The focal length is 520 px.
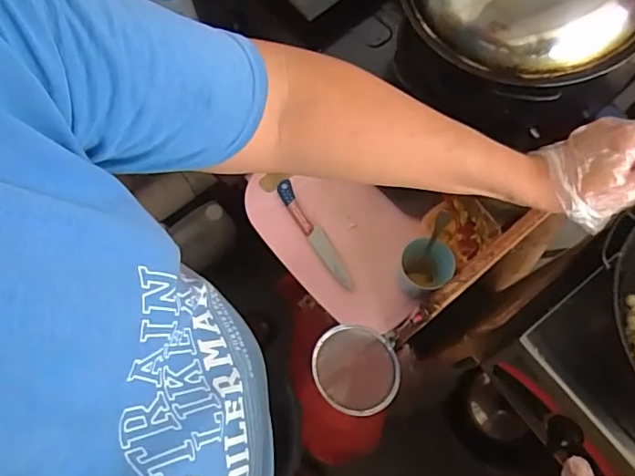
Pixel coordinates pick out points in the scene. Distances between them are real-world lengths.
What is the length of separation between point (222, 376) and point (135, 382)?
0.344 feet

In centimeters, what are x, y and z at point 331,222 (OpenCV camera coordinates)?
(2.3, -2.4, 84.5)

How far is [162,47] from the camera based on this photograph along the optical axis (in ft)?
0.988

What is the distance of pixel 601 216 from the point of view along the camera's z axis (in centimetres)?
46.0

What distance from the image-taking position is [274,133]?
1.320 ft

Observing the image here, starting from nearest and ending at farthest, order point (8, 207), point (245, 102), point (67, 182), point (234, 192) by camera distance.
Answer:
point (8, 207), point (67, 182), point (245, 102), point (234, 192)

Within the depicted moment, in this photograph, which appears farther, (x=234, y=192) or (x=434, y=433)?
(x=234, y=192)

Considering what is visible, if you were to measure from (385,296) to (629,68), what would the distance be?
0.466m

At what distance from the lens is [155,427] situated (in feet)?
1.035

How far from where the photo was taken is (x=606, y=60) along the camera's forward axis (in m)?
0.612

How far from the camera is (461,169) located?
441mm

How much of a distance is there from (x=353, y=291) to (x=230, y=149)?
1.599 ft

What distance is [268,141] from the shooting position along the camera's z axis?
1.331 ft

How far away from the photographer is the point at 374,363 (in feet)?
2.364

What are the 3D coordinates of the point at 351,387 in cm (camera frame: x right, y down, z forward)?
(4.7, 20.3, 71.4)

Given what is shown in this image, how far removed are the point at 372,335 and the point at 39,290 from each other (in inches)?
21.51

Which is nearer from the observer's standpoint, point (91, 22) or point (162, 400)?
point (91, 22)

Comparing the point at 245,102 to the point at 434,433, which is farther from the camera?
the point at 434,433

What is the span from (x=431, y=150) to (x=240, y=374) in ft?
0.784

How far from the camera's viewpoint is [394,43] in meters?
0.839

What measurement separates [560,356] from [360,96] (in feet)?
1.766

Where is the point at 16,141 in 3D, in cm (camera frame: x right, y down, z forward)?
(-13.3, -4.3, 23.2)

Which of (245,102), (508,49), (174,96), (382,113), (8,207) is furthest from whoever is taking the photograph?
(508,49)
